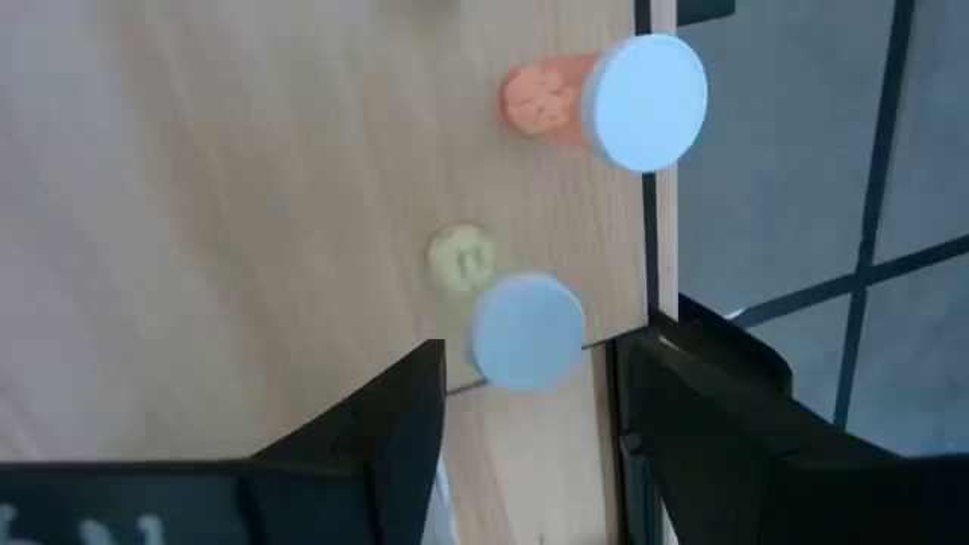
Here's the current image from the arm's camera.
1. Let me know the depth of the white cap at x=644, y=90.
3.7 inches
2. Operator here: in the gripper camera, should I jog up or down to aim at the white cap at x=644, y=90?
up
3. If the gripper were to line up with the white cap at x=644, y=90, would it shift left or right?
right
